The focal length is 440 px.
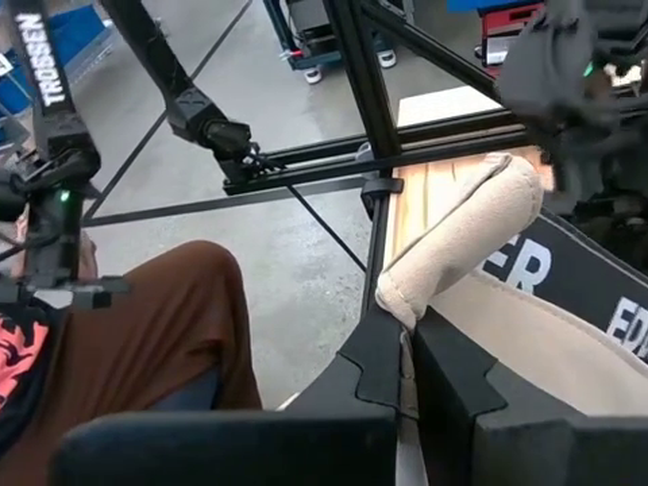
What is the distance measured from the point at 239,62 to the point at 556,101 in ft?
10.967

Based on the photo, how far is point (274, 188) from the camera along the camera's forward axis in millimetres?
729

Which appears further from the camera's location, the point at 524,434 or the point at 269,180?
the point at 269,180

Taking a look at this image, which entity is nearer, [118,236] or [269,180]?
[269,180]

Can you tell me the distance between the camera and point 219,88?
309.0 cm

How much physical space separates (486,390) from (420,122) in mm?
655

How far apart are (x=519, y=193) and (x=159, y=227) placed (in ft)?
7.388

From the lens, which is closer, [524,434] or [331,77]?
[524,434]

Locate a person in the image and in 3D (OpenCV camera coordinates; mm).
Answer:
(89,353), at (-372, 176, 729)

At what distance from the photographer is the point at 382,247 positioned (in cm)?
55.2

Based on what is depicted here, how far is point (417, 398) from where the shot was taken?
86mm

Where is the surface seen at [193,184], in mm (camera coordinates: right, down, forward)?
(-670, -305, 2343)

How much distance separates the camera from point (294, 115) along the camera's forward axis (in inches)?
97.17

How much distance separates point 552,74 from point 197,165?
7.772ft

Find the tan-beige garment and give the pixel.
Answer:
(435, 292)

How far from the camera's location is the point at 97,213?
2.493 metres

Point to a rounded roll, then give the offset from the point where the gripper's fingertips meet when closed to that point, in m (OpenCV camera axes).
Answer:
(470, 231), offset (0.012, -0.022, -0.015)

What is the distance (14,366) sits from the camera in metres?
0.624

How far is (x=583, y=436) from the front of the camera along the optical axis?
0.111 feet

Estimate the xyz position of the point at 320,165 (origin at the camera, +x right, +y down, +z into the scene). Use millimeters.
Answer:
(-4, -122, 692)
